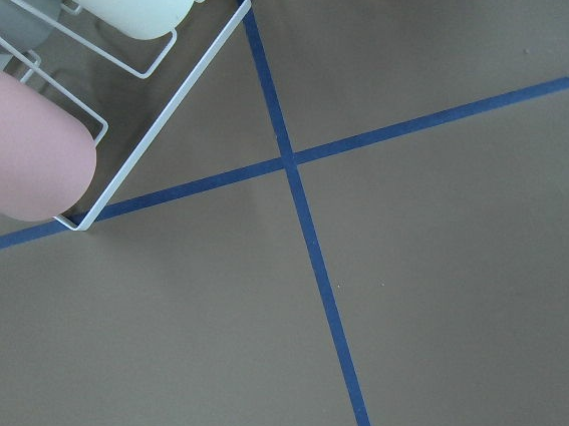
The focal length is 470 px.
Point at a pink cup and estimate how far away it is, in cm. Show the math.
Location: (47, 148)
Opposite edges: (48, 100), (48, 218)
Size in pixels = 218 - 100 = 118 px
Physical size ≈ 7.3 cm
Depth = focal length * physical size / size in pixels = 470 * 7.3 / 118 = 29.1 cm
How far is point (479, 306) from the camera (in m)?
0.374
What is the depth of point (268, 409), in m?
0.373
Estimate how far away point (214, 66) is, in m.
0.370
